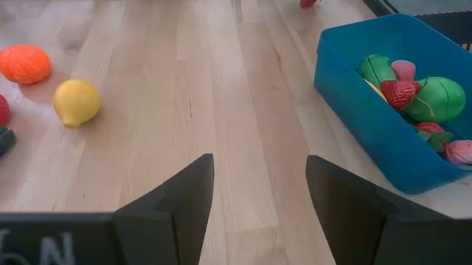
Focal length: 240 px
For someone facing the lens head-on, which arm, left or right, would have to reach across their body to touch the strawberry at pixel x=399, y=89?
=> right
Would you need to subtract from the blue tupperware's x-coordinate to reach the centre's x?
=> yes
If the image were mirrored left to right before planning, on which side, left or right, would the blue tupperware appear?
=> left
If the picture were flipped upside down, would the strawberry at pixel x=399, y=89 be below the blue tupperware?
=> no
